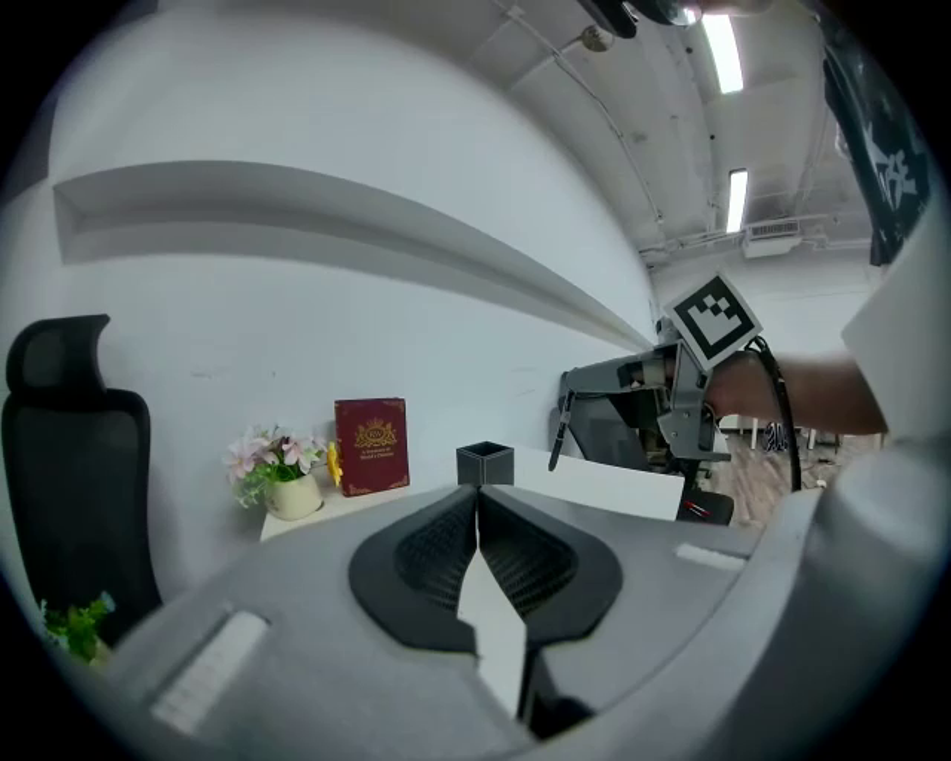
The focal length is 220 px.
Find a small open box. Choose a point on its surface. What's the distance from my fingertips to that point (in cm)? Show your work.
Where the fingertips would meet: pixel (492, 481), depth ~ 11.0 cm
Small open box: pixel (483, 464), depth ~ 39.3 cm
Ahead = object depth - fingertip depth = 39.3 - 11.0 = 28.3 cm
Right of the fingertips ~ 0.4 cm
Down from the fingertips ~ 10.4 cm
Distance = sqrt(ahead**2 + right**2 + down**2) = sqrt(28.3**2 + 0.4**2 + 10.4**2) = 30.2 cm
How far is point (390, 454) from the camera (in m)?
0.496
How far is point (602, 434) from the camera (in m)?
1.056
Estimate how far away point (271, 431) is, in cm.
39.3
